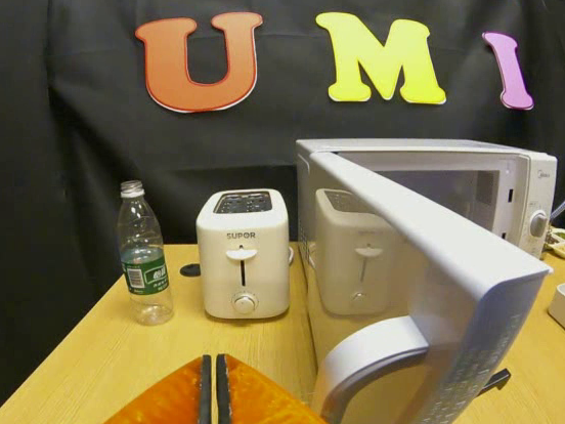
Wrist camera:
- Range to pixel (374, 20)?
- I'd estimate 28.5in.
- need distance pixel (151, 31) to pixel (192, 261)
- roughly 24.7in
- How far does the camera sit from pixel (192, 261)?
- Close to 24.0in.
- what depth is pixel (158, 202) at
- Around 28.6in.
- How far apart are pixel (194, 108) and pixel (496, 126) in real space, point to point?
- ~34.0in
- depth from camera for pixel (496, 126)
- About 31.8in from the camera.
